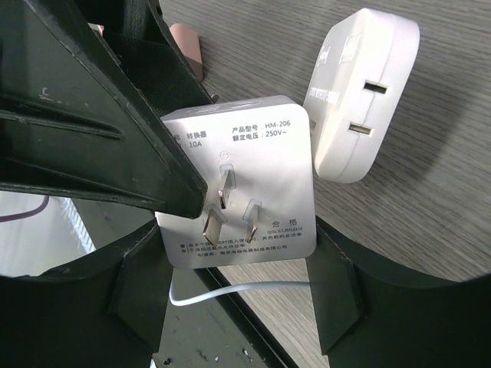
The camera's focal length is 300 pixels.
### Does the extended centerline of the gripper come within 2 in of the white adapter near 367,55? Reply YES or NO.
NO

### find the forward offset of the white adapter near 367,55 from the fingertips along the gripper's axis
~0.3 in

